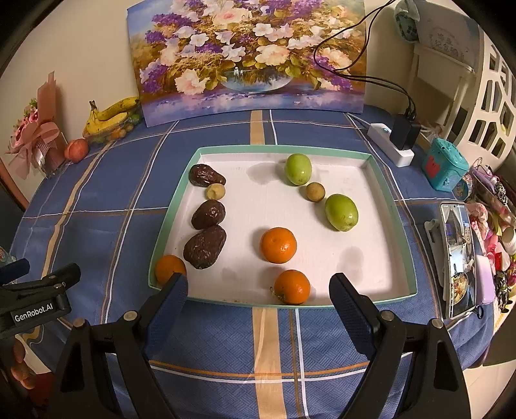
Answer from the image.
Give me the range from the camera to the small brown fruit at column 315, row 191. 24.7 cm
Who's farther from the camera here, the power strip or the small yellowish fruit at column 215, row 191? the power strip
What's the actual width across the small brown fruit at column 315, row 191? 2.8 cm
Say the depth of the flower painting. 33.9 cm
